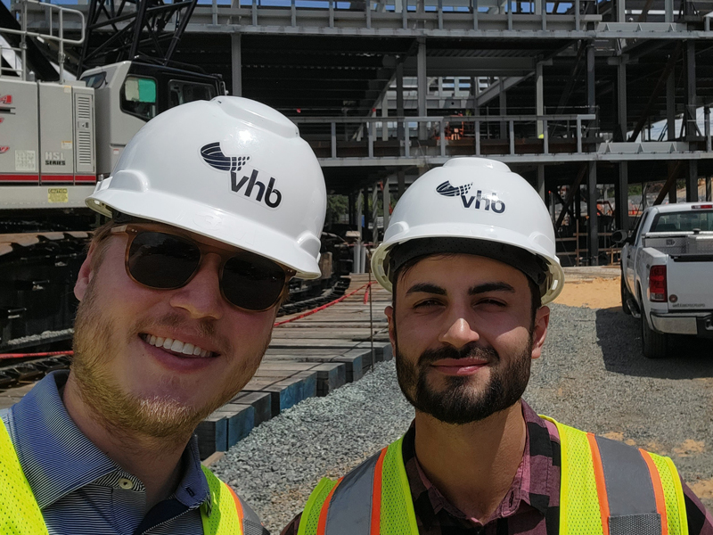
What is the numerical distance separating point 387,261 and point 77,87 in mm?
7772

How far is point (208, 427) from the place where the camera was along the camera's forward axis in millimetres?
5342

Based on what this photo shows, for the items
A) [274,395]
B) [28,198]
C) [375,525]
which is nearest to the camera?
[375,525]

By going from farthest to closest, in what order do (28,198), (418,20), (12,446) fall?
(418,20) → (28,198) → (12,446)

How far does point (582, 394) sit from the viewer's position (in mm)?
7863

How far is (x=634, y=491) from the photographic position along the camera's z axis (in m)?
1.89

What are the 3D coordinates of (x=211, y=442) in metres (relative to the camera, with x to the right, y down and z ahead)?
(-1.07, 1.29, 5.37)

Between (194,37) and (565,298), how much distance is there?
1360 cm

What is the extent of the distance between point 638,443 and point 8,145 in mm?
7698

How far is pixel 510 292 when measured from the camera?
2142mm

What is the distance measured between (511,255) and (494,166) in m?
0.44

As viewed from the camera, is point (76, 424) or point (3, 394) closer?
point (76, 424)

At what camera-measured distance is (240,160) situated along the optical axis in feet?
6.63

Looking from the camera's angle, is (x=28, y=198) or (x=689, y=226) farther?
(x=689, y=226)

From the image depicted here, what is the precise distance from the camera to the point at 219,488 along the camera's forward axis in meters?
1.86

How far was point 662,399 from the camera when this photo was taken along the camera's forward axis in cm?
749

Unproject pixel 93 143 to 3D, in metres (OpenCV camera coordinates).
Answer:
(-3.41, -1.61, 9.48)

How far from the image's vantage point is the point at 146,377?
1.68 metres

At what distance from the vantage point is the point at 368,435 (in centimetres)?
606

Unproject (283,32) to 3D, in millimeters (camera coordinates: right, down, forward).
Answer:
(-2125, -6891, 21243)

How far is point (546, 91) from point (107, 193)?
3410cm

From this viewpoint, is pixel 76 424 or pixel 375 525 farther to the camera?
pixel 375 525

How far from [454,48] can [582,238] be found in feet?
39.2
